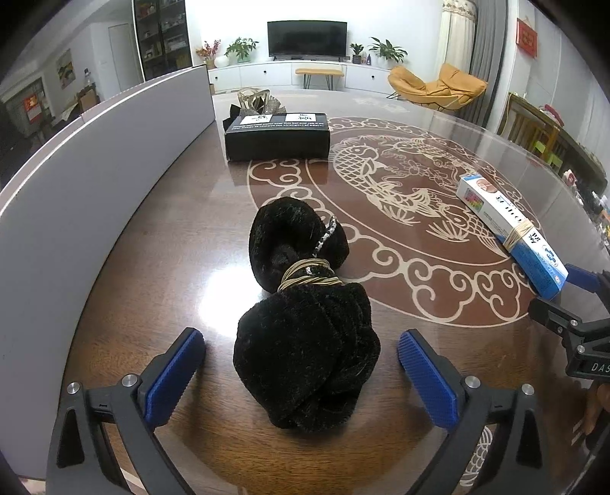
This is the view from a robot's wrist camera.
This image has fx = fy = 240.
- distant one of the surface at column 422, row 447, the surface at column 476, row 184: surface at column 476, row 184
- farther from lens, the surface at column 434, row 88 or the surface at column 249, row 83: surface at column 249, row 83
- deeper object, the surface at column 103, row 292 vs the surface at column 191, row 333: surface at column 103, row 292
